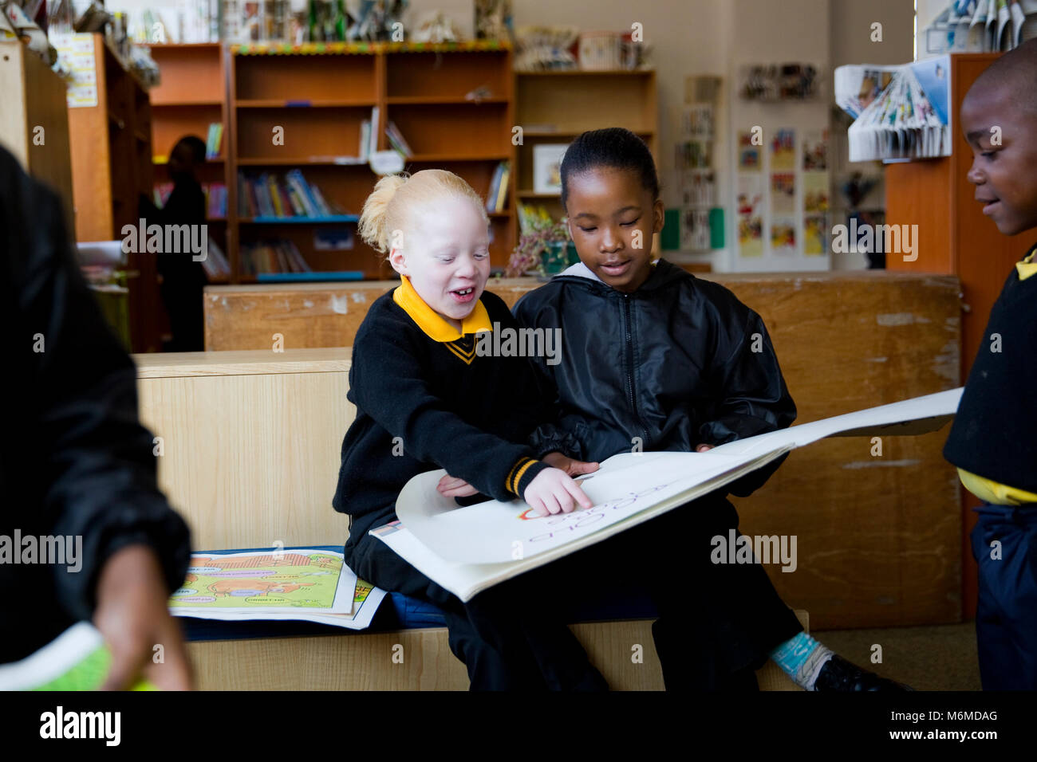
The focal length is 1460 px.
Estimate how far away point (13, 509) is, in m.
1.226
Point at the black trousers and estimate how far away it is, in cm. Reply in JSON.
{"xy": [488, 626], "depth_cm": 192.2}
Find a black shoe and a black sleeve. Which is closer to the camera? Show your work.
Black shoe: pixel (851, 678), depth: about 198.0 cm
Black sleeve: pixel (83, 416), depth: about 121.1 cm
Compare the depths: 121.1 < 198.0
Closer to the camera: black sleeve
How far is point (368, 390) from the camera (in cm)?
209.2
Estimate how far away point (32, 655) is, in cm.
125.1
